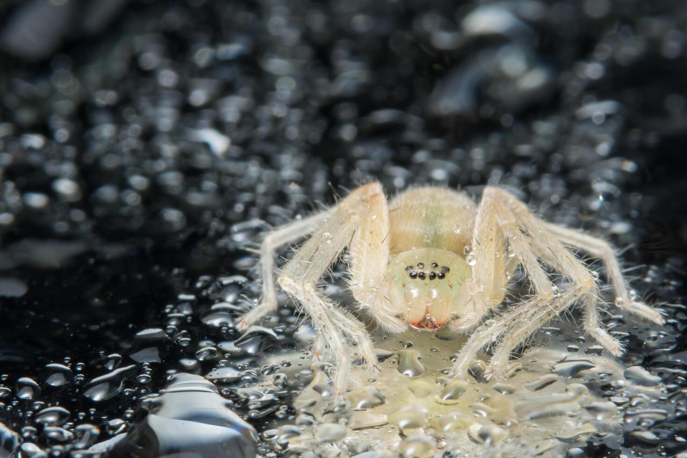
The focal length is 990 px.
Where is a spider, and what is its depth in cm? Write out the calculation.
Position in the image: (439, 275)
Endpoints: (260, 264), (659, 312)
Span in the image = √((659 − 260)² + (312 − 264)²) = 402 px
Real span ≈ 1.7 cm
Distance from the camera = focal length × real span / span in the image = 990 × 1.7 / 402 = 4.2 cm
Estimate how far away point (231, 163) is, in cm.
5.4
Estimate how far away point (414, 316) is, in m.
0.040
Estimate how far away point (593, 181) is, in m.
0.052
